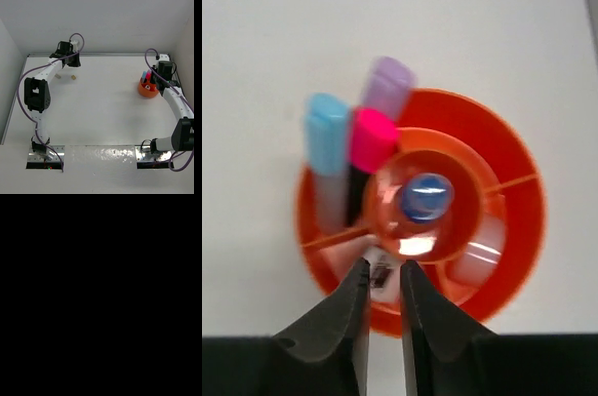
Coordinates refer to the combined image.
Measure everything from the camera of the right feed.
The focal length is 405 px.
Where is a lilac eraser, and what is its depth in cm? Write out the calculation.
Pixel: (388, 84)
Edge pixels: (377, 110), (399, 61)
Size in the image = sqrt((399 - 377)^2 + (110 - 61)^2) = 54 px
True size ≈ 2.7 cm
Depth = focal length * true size / size in the image = 405 * 2.7 / 54 = 20.2 cm
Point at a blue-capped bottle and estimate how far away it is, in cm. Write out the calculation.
Pixel: (425, 198)
Edge pixels: (409, 180), (442, 214)
Size in the image = sqrt((442 - 409)^2 + (214 - 180)^2) = 47 px
True size ≈ 2.1 cm
Depth = focal length * true size / size in the image = 405 * 2.1 / 47 = 18.1 cm
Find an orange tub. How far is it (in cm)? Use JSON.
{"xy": [524, 176], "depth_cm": 25.3}
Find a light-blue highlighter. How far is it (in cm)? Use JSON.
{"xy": [326, 126], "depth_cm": 20.0}
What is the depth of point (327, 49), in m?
0.346
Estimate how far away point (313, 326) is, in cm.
8.5
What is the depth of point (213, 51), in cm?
34.3
